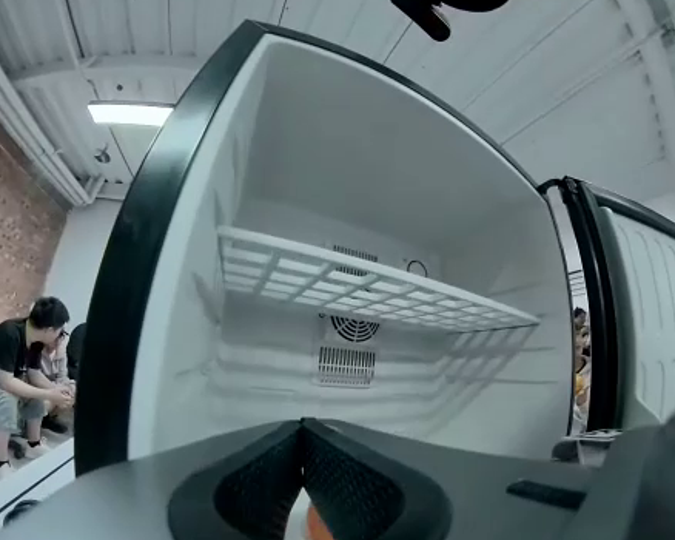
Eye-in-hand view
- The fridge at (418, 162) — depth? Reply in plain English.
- 24.9 cm or so.
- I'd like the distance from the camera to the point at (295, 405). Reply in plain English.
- It's about 26.0 cm away.
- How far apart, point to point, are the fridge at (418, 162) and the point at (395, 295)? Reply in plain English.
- About 15.3 cm, straight-line.
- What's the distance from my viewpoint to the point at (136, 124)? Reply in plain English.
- Around 126.7 cm.
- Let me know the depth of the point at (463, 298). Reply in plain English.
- Maybe 18.5 cm.
